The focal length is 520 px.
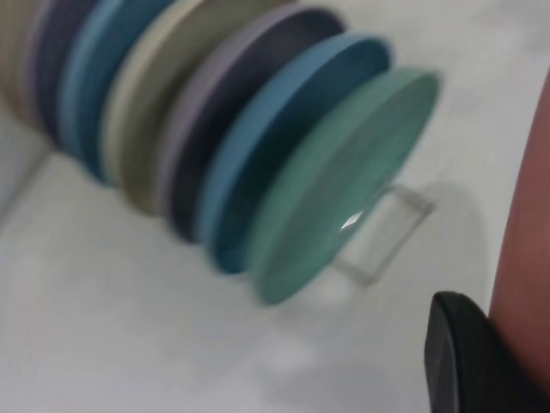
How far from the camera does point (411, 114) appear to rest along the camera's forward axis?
1.244 ft

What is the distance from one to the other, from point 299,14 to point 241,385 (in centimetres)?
30.9

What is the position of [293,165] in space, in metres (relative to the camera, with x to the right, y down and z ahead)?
(0.007, -0.027, 0.296)

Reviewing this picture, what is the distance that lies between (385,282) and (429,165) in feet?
0.359

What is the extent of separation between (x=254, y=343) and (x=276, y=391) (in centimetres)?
4.4

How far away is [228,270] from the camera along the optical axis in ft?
1.157

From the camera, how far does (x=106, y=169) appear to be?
347 mm

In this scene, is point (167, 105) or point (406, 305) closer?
point (167, 105)

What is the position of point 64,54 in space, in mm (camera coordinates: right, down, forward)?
(-140, -102, 344)

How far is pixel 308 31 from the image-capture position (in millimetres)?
348

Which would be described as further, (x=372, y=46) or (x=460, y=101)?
(x=460, y=101)

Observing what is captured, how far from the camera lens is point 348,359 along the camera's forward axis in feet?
1.476

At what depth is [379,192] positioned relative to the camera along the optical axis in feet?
1.490

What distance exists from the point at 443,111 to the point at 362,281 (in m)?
0.167

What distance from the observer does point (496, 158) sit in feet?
1.490

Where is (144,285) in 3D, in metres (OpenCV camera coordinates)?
(-0.126, 0.067, 0.489)

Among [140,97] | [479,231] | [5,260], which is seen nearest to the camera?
[140,97]

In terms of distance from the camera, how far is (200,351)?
0.472 m

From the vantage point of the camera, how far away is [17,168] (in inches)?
20.67

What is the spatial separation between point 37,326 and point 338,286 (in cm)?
28.5

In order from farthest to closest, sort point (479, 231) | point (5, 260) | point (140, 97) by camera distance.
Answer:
point (5, 260) > point (479, 231) > point (140, 97)

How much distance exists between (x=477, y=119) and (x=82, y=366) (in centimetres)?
41.9

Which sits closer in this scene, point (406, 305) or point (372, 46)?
point (372, 46)
